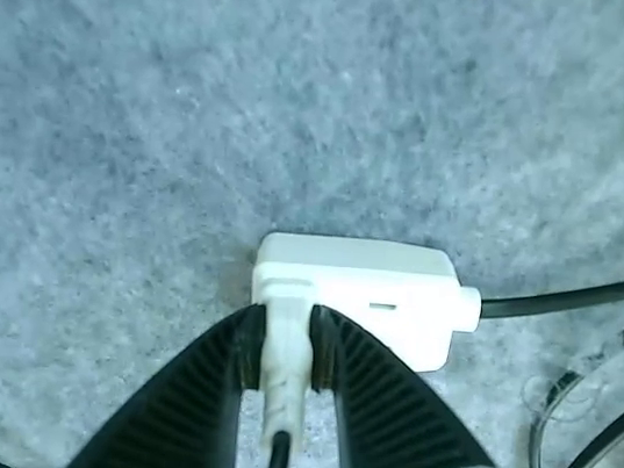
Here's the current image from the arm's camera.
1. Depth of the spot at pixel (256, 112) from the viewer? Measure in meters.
around 0.150 m
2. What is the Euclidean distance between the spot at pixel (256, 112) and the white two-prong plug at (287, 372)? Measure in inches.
around 3.0 in
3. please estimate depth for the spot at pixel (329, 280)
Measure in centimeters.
around 14.1 cm
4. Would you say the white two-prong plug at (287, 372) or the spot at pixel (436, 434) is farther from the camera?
the white two-prong plug at (287, 372)
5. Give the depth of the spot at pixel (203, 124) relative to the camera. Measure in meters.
around 0.152 m
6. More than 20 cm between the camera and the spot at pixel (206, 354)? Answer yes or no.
no
